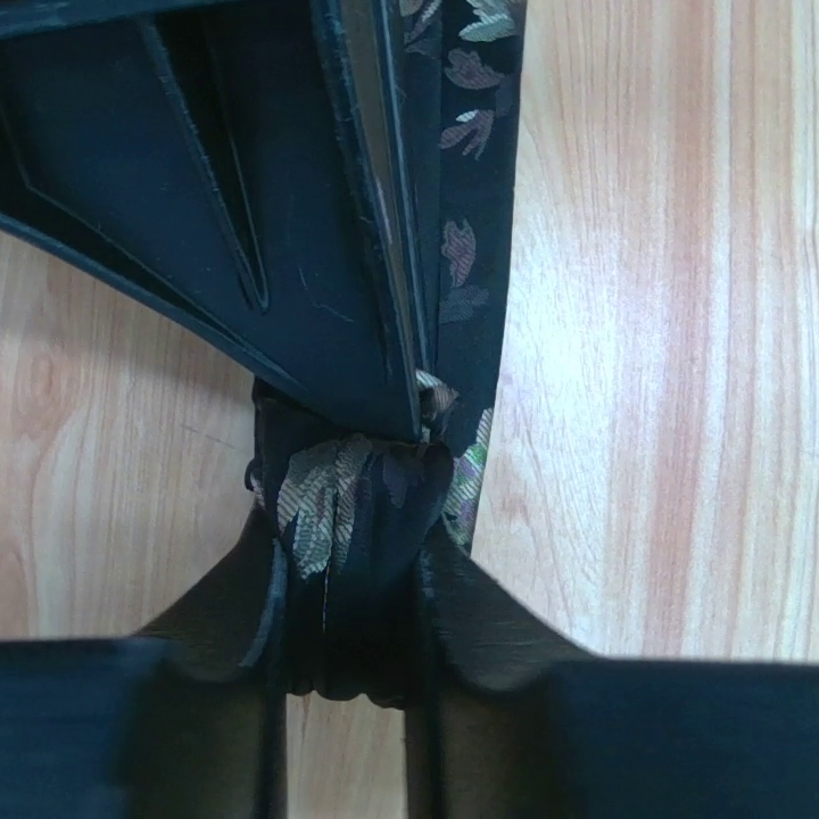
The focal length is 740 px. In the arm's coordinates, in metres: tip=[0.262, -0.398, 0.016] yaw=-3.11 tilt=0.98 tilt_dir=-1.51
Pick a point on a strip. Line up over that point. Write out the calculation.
Strip: pixel (473, 257)
Where the gripper would land: (358, 510)
Error right in the image ≈ 0.023 m
Error up in the image ≈ 0.052 m
Image right, in the arm's axes = (cos(yaw), sin(yaw)) = (cos(-3.11), sin(-3.11)) = (-1.000, -0.032)
Image up, in the arm's axes = (-sin(yaw), cos(yaw)) = (0.032, -1.000)
Move = error right * image right + error up * image up = 0.023 * (-1.000, -0.032) + 0.052 * (0.032, -1.000) = (-0.021, -0.053) m
New position = tip + move = (0.262, -0.398) + (-0.021, -0.053) = (0.241, -0.451) m
Distance to move = sqrt((-0.021)^2 + (-0.053)^2) = 0.057 m
Lined up before the move (within 0.02 m)? 0.057 >= 0.02, so no
